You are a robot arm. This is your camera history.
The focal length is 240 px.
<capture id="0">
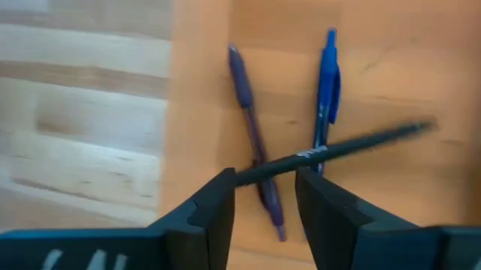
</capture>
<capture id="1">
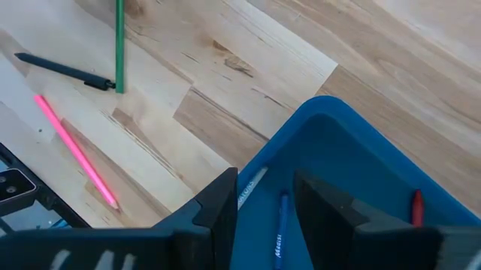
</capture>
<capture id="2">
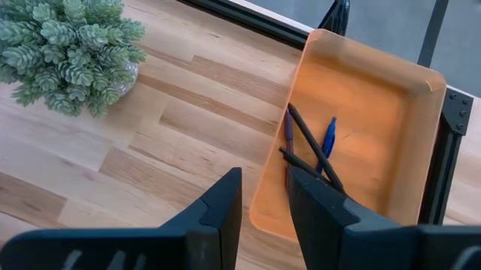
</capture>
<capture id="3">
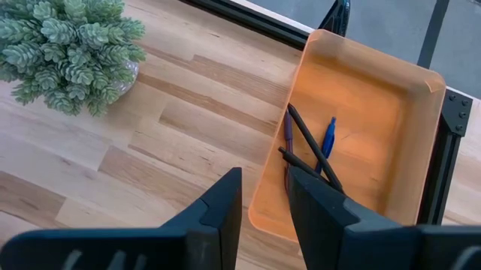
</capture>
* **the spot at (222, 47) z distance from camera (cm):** 36.5
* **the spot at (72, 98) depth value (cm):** 24.4
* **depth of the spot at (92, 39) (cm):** 22.1
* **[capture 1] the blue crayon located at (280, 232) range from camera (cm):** 23.1
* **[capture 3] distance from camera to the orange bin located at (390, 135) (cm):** 36.1
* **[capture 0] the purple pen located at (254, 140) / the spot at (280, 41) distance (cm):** 7.2
